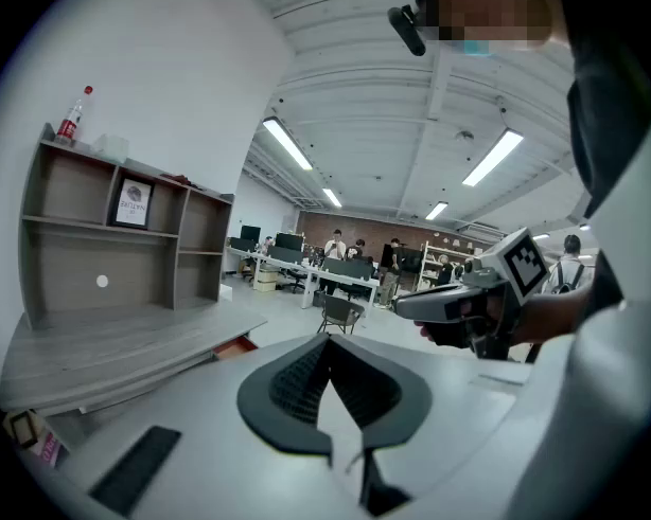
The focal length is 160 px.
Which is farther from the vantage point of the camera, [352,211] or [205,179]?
[352,211]

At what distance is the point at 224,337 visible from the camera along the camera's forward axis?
0.523 m

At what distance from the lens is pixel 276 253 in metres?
3.037

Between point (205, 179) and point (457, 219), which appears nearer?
point (205, 179)

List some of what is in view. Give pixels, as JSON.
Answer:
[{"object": "desk", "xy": [119, 344]}]

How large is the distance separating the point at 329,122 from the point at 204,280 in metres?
2.460

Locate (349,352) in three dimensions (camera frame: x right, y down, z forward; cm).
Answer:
(1.4, 5.3, 8.5)

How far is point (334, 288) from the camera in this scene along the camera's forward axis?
335.2cm

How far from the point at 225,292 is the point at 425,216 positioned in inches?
195.64

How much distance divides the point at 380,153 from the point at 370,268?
194.3 cm

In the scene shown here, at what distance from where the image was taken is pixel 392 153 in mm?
2203

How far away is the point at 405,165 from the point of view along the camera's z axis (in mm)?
2425

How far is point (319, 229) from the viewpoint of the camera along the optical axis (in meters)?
5.183

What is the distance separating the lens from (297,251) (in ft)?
9.549

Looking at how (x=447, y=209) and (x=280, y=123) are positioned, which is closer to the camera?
(x=280, y=123)

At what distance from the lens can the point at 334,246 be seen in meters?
3.181

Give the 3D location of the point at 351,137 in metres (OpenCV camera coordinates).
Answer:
(0.403, -1.891, 2.076)

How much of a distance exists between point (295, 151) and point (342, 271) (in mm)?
2028
